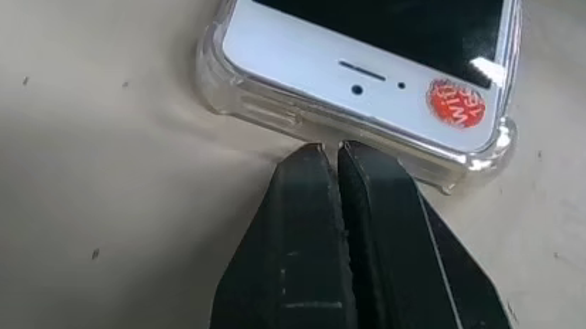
required jaw opening for the small round red sticker (mm) ... 11
the small round red sticker observed depth (mm) ... 105
